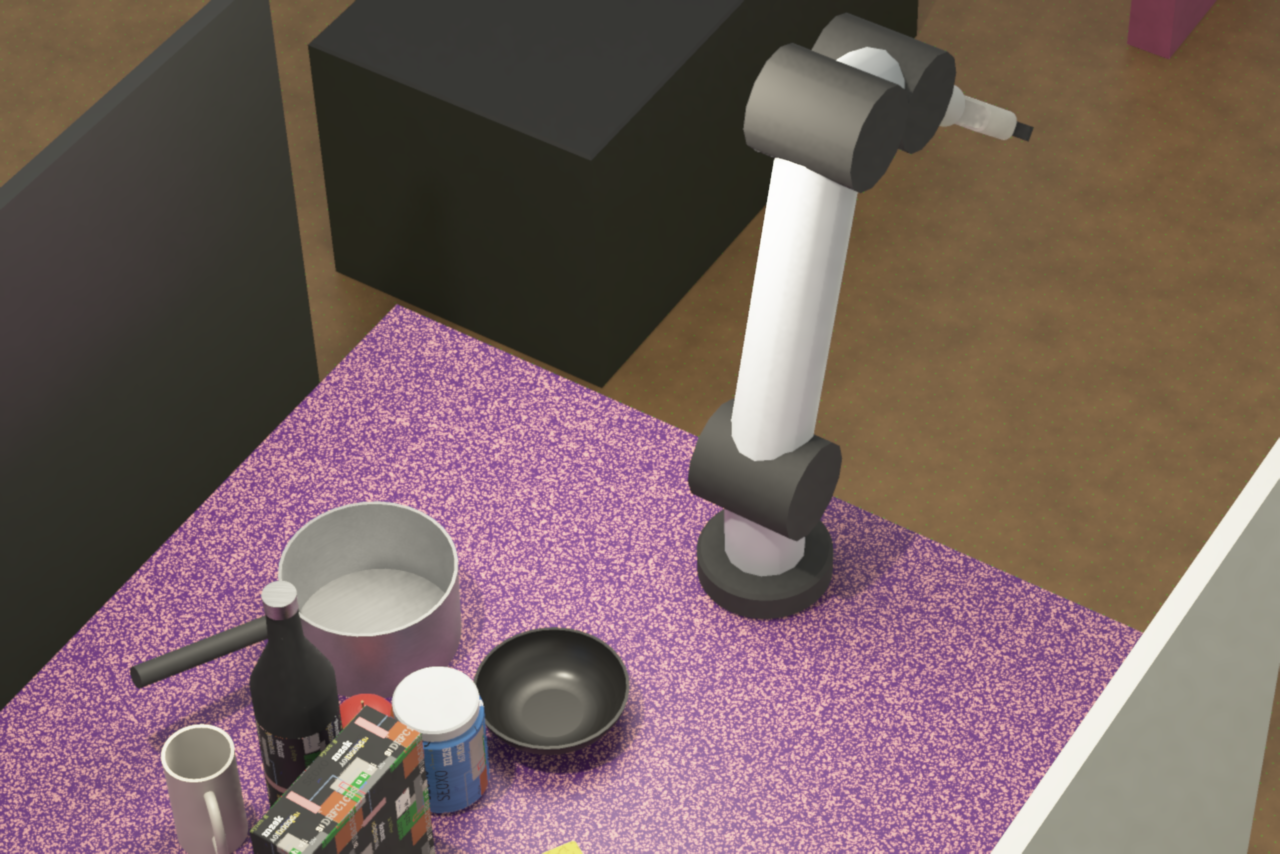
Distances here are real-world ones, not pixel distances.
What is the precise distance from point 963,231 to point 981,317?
17.7 cm

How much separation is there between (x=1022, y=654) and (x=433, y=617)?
0.562m

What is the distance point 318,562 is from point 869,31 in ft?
2.412

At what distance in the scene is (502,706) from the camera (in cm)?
318.7

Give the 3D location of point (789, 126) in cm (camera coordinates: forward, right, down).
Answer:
(296.7, 13.1, -26.3)

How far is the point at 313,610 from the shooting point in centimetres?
328.3

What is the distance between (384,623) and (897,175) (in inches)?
73.36

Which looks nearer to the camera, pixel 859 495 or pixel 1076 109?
pixel 859 495

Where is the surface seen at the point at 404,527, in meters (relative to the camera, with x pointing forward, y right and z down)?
(3.270, -0.227, 0.097)

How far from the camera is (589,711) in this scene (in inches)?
125.46

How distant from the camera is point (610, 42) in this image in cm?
450.0

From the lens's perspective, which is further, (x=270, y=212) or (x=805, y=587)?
(x=270, y=212)

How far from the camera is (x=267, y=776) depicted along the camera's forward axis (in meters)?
3.052

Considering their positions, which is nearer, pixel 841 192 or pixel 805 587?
pixel 841 192

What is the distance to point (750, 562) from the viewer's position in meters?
3.249

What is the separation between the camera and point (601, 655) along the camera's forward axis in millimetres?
3200

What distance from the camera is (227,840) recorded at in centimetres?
307.3

